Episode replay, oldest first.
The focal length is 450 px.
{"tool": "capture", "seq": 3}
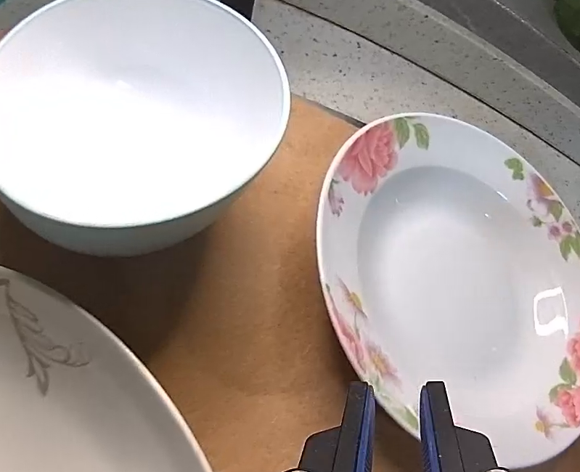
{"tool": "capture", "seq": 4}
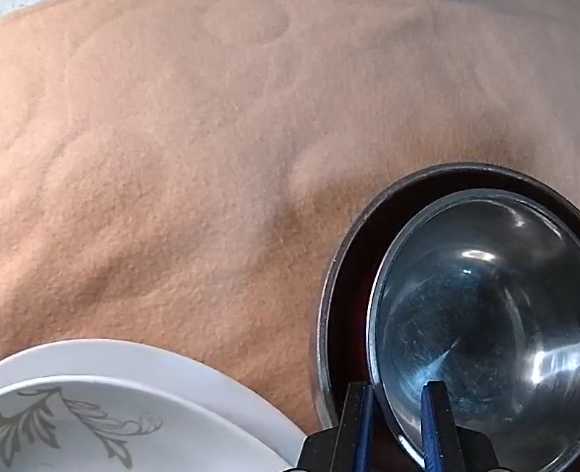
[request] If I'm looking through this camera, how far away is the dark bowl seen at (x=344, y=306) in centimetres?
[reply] 13.2
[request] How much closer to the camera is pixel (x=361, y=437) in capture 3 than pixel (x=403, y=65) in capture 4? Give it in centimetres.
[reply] 16.6
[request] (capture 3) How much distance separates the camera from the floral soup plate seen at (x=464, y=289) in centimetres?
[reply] 20.5
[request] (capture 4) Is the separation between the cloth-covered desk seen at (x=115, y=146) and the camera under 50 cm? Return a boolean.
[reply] True
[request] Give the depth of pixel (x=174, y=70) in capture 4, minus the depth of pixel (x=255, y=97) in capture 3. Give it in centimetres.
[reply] 8.2
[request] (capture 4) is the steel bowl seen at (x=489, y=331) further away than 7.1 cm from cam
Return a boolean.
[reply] True
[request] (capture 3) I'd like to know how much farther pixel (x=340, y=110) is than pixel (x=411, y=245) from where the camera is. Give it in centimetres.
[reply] 7.3
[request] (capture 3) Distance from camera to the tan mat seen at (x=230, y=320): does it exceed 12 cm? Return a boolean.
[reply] True
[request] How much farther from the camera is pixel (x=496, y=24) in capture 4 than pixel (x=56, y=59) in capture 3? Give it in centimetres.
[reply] 17.1
